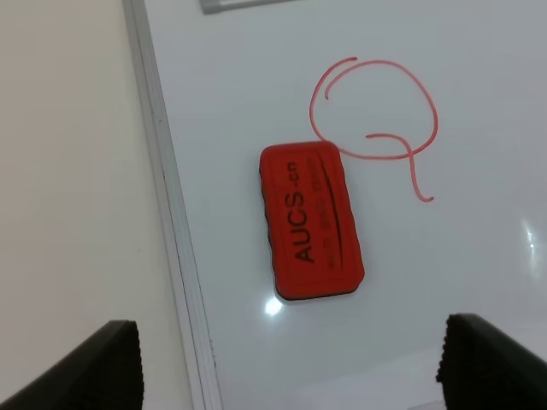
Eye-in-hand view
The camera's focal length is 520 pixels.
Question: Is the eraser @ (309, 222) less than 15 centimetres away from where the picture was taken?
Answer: No.

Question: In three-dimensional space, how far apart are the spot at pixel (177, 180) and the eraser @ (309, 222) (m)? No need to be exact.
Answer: Straight line: 0.10 metres.

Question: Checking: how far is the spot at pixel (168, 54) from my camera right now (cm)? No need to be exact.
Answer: Depth: 42 centimetres.

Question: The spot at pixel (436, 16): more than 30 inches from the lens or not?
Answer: No.

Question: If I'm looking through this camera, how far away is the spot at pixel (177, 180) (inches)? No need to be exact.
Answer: It's roughly 15 inches from the lens.

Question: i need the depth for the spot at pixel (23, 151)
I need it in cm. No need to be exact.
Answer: Roughly 38 centimetres from the viewpoint.

